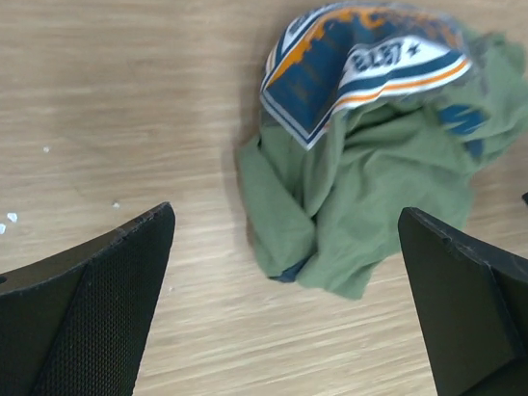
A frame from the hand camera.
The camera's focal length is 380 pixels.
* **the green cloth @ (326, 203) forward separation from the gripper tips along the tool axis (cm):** 7.1
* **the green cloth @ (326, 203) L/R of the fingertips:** right
